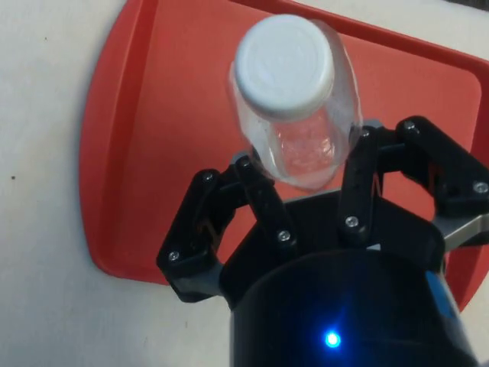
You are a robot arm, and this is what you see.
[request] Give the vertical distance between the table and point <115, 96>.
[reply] About 23 mm
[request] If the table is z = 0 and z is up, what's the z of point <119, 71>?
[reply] About 22 mm
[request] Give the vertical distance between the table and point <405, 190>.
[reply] About 0 mm
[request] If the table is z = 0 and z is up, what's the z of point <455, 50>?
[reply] About 19 mm
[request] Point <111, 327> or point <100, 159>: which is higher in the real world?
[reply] Point <100, 159>
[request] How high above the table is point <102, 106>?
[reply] About 23 mm
